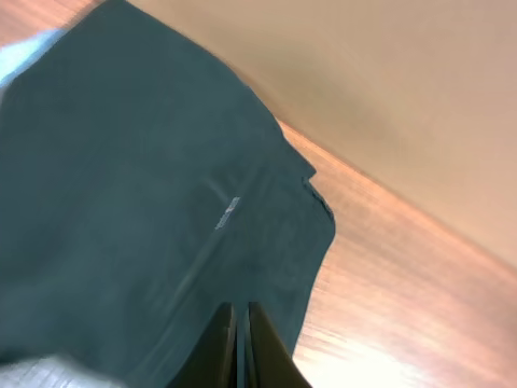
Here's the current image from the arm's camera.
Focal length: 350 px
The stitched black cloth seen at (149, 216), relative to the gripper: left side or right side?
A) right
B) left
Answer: B)
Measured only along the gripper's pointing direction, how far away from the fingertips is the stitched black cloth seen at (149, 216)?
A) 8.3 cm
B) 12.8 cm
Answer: B)
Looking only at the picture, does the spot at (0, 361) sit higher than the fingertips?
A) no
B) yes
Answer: A)
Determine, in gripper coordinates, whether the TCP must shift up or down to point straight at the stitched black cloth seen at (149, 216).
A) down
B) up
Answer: A)
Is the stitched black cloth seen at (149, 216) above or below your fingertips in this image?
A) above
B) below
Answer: A)
